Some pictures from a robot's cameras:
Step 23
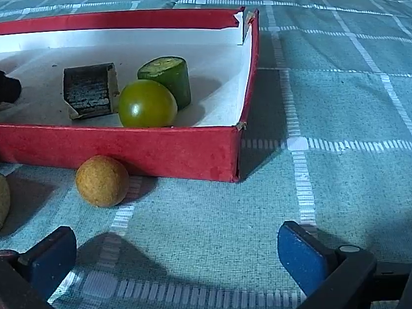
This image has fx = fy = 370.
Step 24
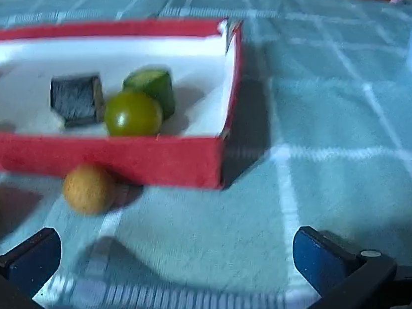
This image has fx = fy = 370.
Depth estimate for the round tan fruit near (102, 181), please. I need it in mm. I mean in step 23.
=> 173 millimeters
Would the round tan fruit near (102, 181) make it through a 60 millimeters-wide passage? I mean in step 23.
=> yes
